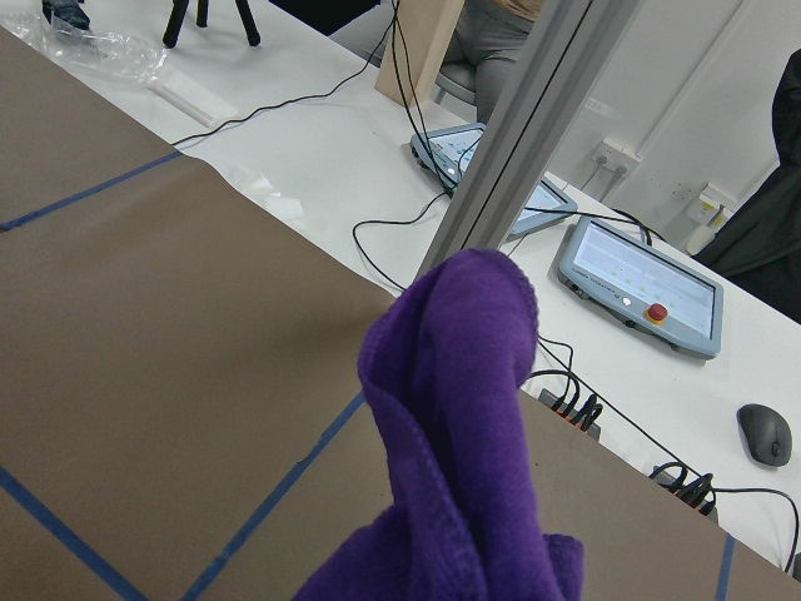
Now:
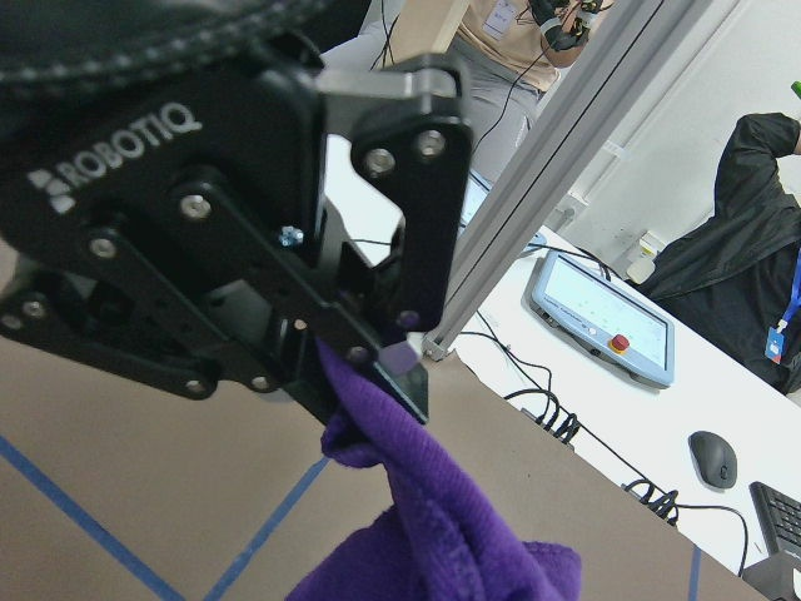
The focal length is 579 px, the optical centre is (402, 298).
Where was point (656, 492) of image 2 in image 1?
[690, 475]
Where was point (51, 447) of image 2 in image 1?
[29, 456]
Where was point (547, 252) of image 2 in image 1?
[579, 218]
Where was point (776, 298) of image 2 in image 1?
out of view
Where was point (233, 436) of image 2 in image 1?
[213, 436]
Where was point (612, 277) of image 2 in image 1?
[654, 240]
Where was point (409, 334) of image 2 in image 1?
moved
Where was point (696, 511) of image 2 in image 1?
[736, 494]
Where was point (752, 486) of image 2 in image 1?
out of view
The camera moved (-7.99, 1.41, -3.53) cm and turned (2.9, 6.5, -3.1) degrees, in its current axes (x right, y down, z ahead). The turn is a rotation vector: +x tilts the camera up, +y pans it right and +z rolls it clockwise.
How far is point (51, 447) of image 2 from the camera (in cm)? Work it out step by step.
Match in image 1: (29, 456)
Lens distortion: small
With the camera's turn undone = (29, 456) rotated by (-2.9, -6.5, 3.1) degrees = (-89, 479)
Parallax in x = -89 - 51 = -140 px
Pixels from centre = -89 - 402 = -491 px
Depth = (focal length * move right - pixels from centre * move ahead) / parallax = (579 * (-7.99) - (-491) * (-3.53)) / (-140) = (-4626.21 - 1733.23) / (-140) = -6359.44 / (-140) = 45.4 cm
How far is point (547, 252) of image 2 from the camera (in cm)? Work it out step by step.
Match in image 1: (579, 218)
Lens distortion: small
With the camera's turn undone = (579, 218) rotated by (-2.9, -6.5, 3.1) degrees = (512, 257)
Parallax in x = 512 - 547 = -35 px
Pixels from centre = 512 - 402 = 110 px
Depth = (focal length * move right - pixels from centre * move ahead) / parallax = (579 * (-7.99) - 110 * (-3.53)) / (-35) = (-4626.21 - (-388.3)) / (-35) = -4237.91 / (-35) = 121.1 cm
